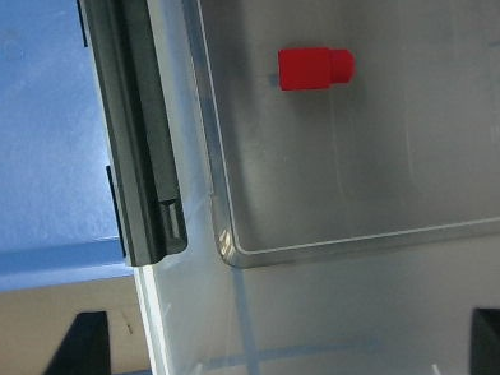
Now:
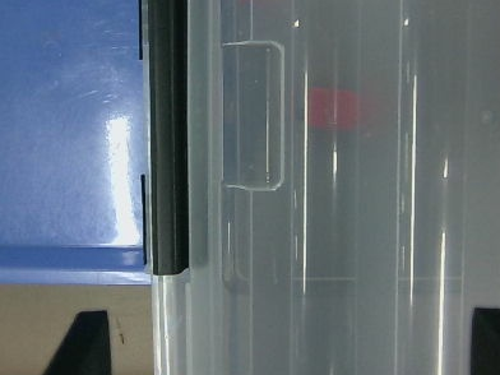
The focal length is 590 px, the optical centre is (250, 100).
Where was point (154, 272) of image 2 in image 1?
[133, 264]
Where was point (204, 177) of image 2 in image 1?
[170, 160]
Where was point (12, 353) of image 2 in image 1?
[23, 358]
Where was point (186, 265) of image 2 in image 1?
[165, 253]
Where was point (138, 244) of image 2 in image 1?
hidden
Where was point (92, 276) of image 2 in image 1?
[89, 271]
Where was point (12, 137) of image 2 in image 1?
out of view
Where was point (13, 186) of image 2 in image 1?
out of view
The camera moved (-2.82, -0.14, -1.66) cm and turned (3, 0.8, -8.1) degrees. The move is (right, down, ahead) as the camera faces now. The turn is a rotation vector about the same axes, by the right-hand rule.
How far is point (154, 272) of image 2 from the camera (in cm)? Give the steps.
In image 1: (133, 264)
Lens distortion: small
Corrected for the turn = (133, 264) rotated by (-3, -0.8, 8.1) degrees = (98, 279)
Shift in x = 98 - 154 = -56 px
Pixels from centre = 98 - 250 = -152 px
Depth = (focal length · move right - pixels from centre · move ahead) / shift = (590 · (-2.82) - (-152) · (-1.66)) / (-56) = (-1663.8 - 252.32) / (-56) = -1916.12 / (-56) = 34.2 cm
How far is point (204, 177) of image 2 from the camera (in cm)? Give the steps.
In image 1: (170, 160)
Lens distortion: small
Corrected for the turn = (170, 160) rotated by (-3, -0.8, 8.1) degrees = (151, 179)
Shift in x = 151 - 204 = -53 px
Pixels from centre = 151 - 250 = -99 px
Depth = (focal length · move right - pixels from centre · move ahead) / shift = (590 · (-2.82) - (-99) · (-1.66)) / (-53) = (-1663.8 - 164.34) / (-53) = -1828.14 / (-53) = 34.5 cm
